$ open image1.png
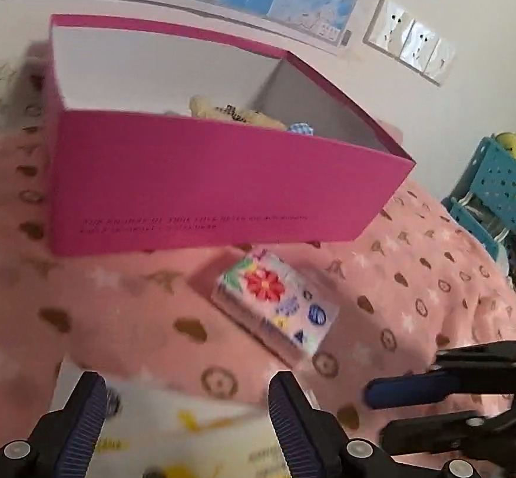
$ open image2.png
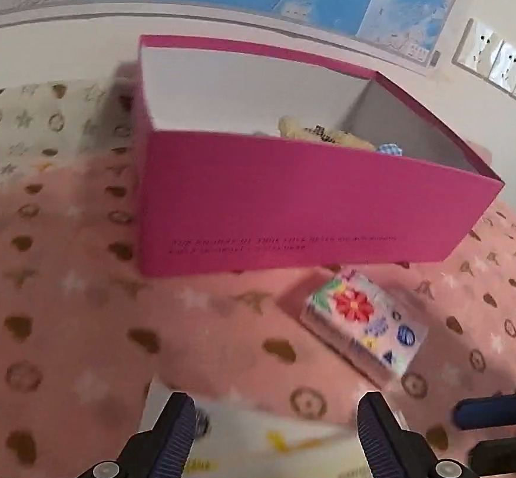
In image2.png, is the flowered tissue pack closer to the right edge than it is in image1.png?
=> yes
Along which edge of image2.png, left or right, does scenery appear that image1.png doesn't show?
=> left
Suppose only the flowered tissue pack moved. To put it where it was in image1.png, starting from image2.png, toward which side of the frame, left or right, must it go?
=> left
